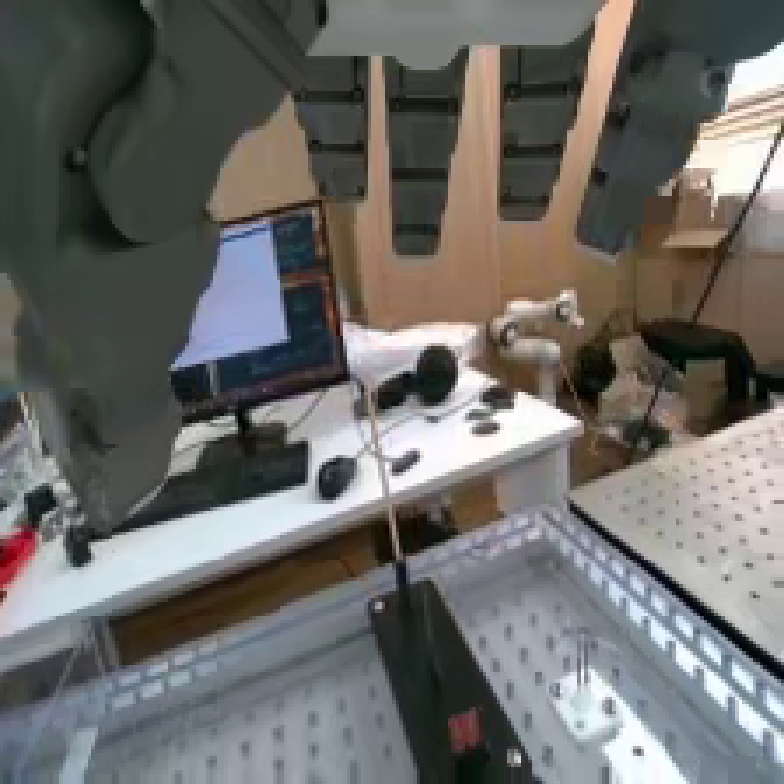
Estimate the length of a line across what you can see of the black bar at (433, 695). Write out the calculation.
Actual size ≈ 6.7 cm
Edges: (397, 708), (483, 679)
Size in pixels = √((483 − 397)² + (708 − 679)²) = 91 px
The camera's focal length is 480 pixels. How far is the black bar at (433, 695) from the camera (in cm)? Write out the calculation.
Depth = focal length × actual size / size in pixels = 480 × 6.7 / 91 = 35.3 cm
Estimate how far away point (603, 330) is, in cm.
315.8
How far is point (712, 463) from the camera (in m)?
0.572
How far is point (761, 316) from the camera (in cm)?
262.0
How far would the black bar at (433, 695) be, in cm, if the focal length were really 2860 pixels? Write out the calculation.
Depth = focal length × actual size / size in pixels = 2860 × 6.7 / 91 = 210.6 cm
